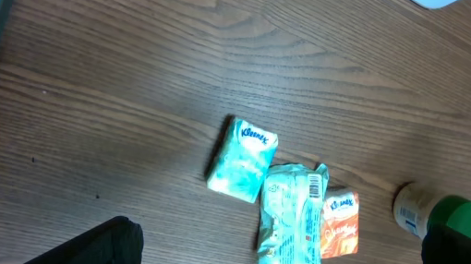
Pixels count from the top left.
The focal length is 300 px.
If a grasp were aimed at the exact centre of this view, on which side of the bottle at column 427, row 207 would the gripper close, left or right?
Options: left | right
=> left
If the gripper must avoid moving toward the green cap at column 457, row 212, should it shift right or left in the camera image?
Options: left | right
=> left
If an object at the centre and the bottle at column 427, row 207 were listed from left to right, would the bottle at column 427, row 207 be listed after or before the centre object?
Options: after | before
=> after
